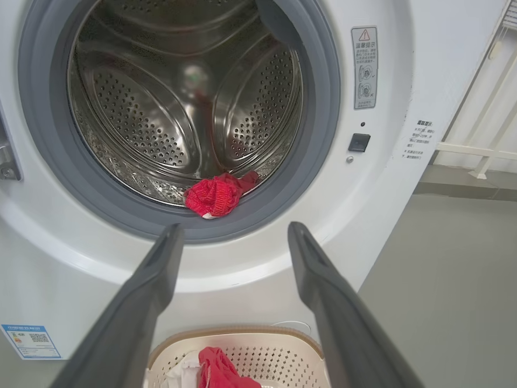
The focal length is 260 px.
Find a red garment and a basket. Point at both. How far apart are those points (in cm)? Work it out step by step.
Red garment: pixel (216, 196), depth ~ 39.3 cm
Basket: pixel (278, 345), depth ~ 47.0 cm
Offset across the image ~ 28.4 cm
Depth offset = 47.0 - 39.3 = 7.7 cm
Straight-line distance = sqrt(offset across the image**2 + depth offset**2) = sqrt(28.4**2 + 7.7**2) = 29.4 cm
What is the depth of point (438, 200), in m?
1.327
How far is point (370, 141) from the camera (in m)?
0.320
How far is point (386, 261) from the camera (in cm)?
88.5
